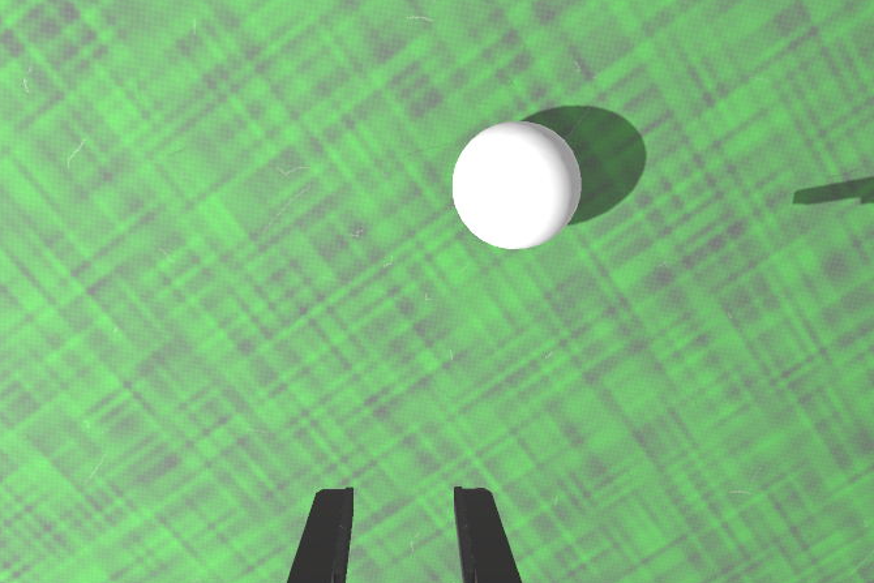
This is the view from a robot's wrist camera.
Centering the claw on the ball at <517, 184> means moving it 3 cm right and 3 cm up.
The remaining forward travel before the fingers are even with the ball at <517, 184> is 11 cm.
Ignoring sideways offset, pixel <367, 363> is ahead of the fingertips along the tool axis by 15 cm.
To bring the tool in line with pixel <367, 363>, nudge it left.
